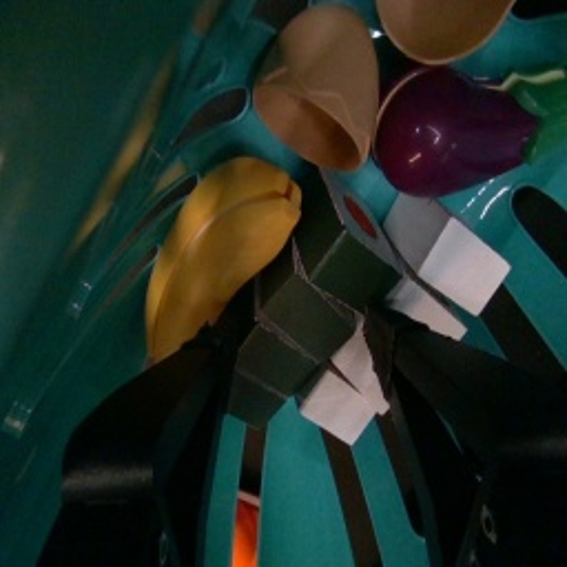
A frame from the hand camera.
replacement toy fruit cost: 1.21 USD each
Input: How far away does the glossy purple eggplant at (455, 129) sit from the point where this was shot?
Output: 116 mm.
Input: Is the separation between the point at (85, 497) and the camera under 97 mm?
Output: Yes.
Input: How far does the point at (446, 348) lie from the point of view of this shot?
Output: 100 mm.
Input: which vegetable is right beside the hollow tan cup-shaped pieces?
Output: the eggplant
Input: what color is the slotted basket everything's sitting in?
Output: teal
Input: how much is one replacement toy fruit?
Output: Each replacement toy fruit costs 1.21 USD.
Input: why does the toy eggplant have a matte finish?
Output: It doesn't, the eggplant is glossy and shows bright reflections.
